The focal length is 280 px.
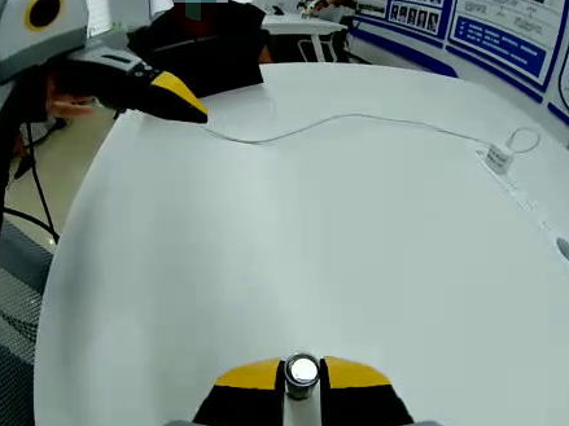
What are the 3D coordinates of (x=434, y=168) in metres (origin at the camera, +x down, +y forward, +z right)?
(-0.060, 0.310, 0.191)

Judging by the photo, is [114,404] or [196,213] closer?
[114,404]

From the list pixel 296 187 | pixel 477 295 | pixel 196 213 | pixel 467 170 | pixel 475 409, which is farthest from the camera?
pixel 467 170

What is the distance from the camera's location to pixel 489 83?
1.66 m

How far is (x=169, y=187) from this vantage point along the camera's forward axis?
280 millimetres

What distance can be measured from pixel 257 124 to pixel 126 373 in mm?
339

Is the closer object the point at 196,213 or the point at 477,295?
the point at 477,295

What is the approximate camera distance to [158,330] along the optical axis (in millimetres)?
168

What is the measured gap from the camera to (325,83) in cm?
52.5

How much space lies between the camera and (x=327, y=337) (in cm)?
16.7

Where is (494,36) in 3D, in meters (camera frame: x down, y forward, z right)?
(-1.523, 1.390, 1.678)

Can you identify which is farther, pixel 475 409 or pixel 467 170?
pixel 467 170

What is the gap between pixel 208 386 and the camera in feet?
0.47

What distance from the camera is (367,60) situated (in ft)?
11.75

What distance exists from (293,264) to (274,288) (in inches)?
1.01

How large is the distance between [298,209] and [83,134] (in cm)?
295.9

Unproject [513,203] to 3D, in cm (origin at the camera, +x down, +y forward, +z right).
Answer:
(-1.8, 27.0, 30.4)

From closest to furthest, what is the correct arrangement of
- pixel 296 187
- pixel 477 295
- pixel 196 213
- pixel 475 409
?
pixel 475 409 → pixel 477 295 → pixel 196 213 → pixel 296 187

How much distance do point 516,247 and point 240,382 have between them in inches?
11.91

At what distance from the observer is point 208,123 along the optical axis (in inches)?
15.27

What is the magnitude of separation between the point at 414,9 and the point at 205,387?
3.52 m

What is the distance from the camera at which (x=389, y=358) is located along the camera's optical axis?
154 millimetres

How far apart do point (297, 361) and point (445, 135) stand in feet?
1.41
